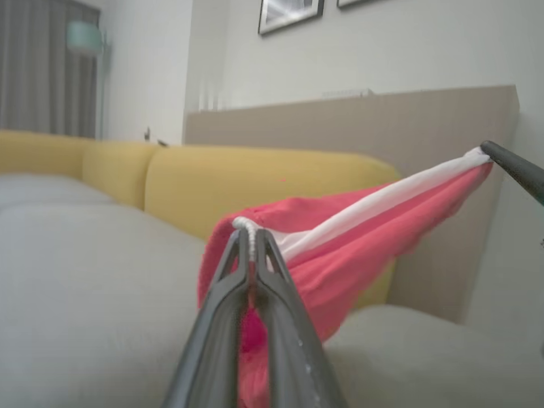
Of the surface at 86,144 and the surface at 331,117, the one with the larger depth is the surface at 86,144.
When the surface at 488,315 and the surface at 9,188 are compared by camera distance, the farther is the surface at 9,188.
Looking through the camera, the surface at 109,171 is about 5 feet away.
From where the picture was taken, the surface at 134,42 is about 7 feet away.
